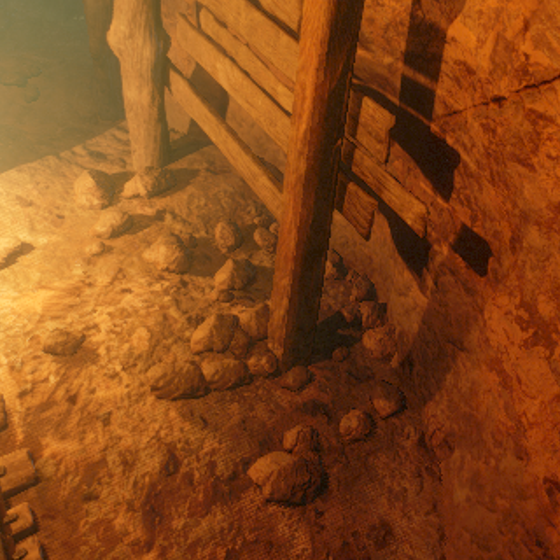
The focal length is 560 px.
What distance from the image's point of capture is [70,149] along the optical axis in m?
5.77

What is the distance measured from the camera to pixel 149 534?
3243mm

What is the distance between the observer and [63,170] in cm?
548

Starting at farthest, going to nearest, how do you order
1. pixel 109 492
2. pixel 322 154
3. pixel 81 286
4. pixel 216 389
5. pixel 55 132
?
pixel 55 132 > pixel 81 286 > pixel 216 389 > pixel 109 492 > pixel 322 154

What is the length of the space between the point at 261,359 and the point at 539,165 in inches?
86.3

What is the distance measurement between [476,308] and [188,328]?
200 centimetres

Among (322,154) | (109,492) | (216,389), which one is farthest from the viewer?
(216,389)

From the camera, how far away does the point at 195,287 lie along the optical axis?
14.6 ft

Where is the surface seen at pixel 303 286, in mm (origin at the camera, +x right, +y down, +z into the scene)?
(162, 24, 3384)

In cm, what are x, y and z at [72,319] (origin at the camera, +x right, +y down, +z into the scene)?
(-135, 23, 417)

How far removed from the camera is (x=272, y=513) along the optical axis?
3.35 m

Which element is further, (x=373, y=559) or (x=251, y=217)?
(x=251, y=217)

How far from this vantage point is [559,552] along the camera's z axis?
2.39 m

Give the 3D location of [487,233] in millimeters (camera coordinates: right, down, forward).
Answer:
(1120, -250, 2861)

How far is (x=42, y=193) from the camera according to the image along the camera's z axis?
5163 millimetres

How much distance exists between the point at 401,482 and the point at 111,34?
3.99m

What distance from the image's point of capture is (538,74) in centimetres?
209

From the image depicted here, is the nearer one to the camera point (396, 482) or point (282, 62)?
point (282, 62)

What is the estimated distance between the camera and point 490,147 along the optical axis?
2.57 meters

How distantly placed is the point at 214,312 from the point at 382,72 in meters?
2.09

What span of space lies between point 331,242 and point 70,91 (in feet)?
12.0

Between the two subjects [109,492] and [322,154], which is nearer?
[322,154]

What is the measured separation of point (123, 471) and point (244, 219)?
2344 millimetres
